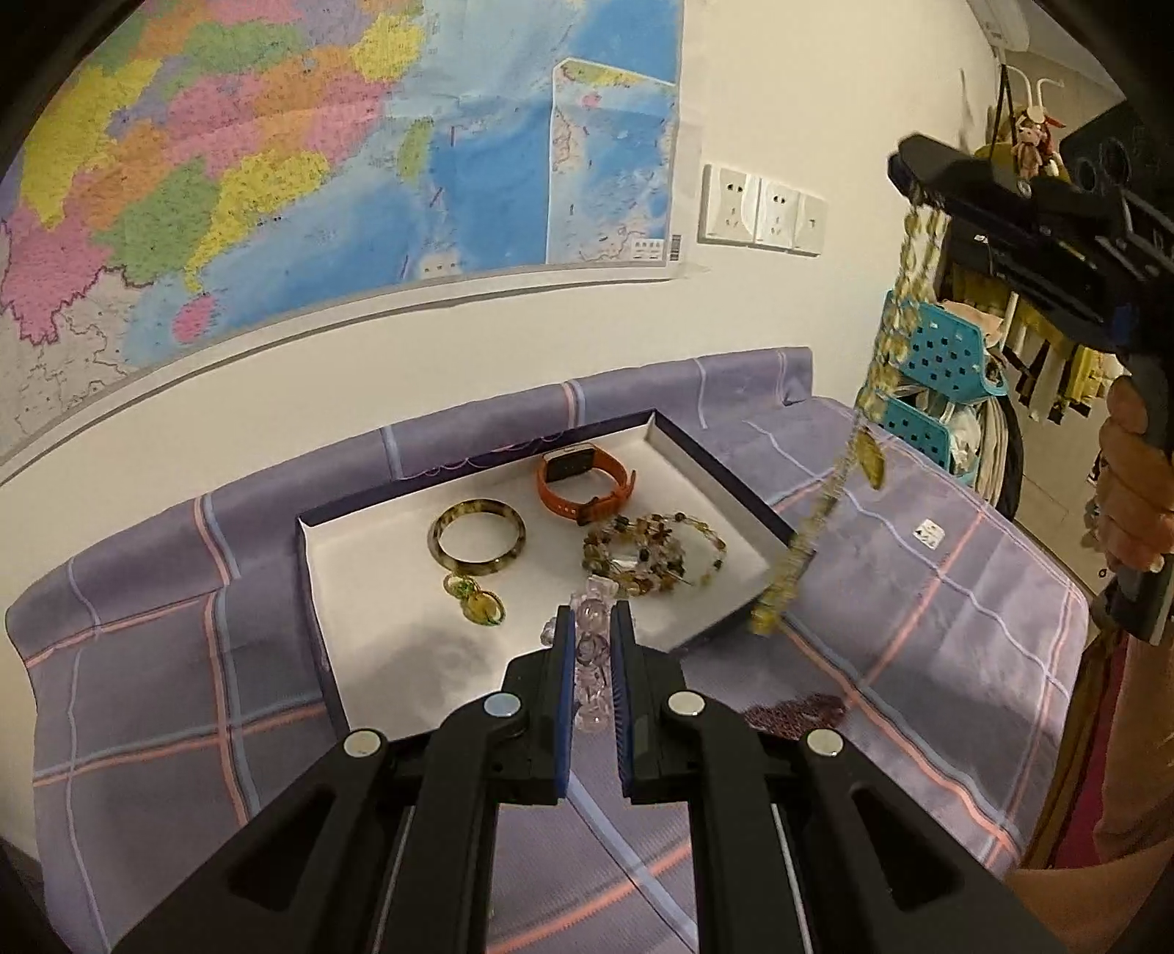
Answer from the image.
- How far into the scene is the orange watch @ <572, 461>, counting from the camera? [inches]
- roughly 13.4 in
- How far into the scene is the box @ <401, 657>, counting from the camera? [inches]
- roughly 8.9 in
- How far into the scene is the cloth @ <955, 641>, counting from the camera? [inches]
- roughly 9.6 in
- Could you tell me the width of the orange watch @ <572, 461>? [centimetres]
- roughly 6.9 cm
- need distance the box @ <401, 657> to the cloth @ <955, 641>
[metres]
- roughly 0.384 m
